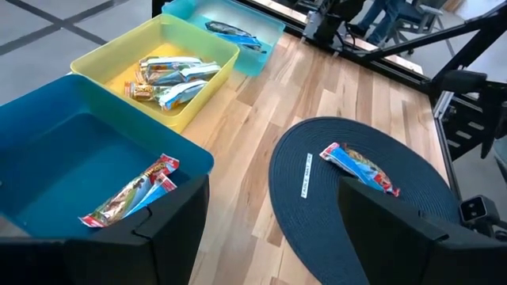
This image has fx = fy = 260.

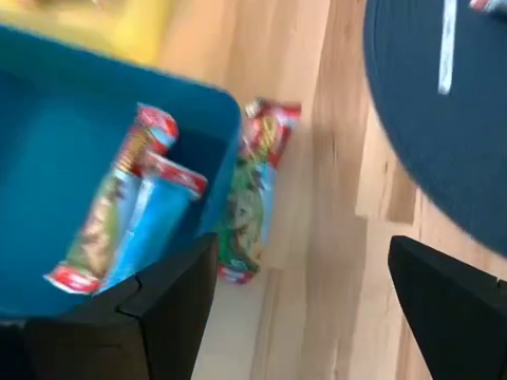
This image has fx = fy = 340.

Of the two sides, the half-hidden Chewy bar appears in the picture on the left.
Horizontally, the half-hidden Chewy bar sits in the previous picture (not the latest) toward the right.
